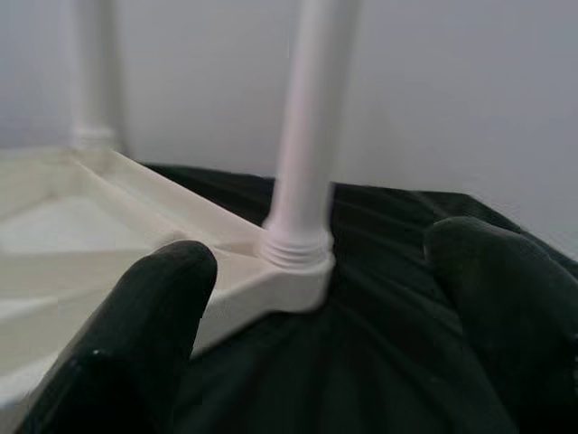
From the lens, the spot at pixel (204, 249) is about 96 millimeters away.
The range offset of the spot at pixel (341, 380) beyond the spot at pixel (163, 338) is 171 millimeters.
In the real scene, the spot at pixel (510, 306) and the spot at pixel (334, 344) are separated by 221 millimeters, point to point.
Measured from the camera, the spot at pixel (524, 400) is 66 millimeters away.
The spot at pixel (510, 306) has a depth from the camera of 69 millimeters.
Measured from the camera, the spot at pixel (334, 344) is 274 millimeters away.
The spot at pixel (511, 311) has a depth from the camera of 69 millimeters.
